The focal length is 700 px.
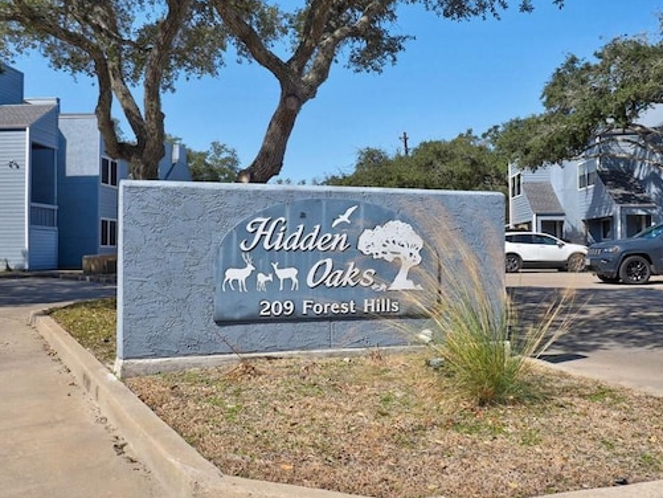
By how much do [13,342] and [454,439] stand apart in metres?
7.27

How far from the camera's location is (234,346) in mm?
6904

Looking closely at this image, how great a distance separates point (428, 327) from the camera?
7566 millimetres

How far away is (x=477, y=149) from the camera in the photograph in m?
46.8

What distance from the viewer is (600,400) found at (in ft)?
19.3

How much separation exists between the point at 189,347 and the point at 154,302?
0.56 metres

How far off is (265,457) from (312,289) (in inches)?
120

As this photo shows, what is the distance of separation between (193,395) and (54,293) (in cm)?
1299

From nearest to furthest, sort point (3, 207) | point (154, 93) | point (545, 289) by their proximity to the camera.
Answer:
point (154, 93)
point (545, 289)
point (3, 207)

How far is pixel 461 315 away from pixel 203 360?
2.54 metres

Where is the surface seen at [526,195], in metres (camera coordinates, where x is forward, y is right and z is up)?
(38.93, 10.71, 2.96)

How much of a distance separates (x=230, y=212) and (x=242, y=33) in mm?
4613

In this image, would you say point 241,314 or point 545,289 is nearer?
point 241,314

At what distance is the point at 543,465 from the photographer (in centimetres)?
430

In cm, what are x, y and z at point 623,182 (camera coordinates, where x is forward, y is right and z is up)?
(3340, 1374, 315)

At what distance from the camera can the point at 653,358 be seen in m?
8.67

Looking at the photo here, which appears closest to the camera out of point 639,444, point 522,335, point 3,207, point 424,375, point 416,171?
point 639,444

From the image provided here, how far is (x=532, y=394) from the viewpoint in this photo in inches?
228

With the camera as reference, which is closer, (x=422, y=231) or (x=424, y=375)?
(x=424, y=375)

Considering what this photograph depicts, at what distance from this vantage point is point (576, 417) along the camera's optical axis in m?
5.33

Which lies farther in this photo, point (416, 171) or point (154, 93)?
point (416, 171)

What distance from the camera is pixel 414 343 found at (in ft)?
25.1

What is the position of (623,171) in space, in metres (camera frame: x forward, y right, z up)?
(34.19, 14.07, 3.74)
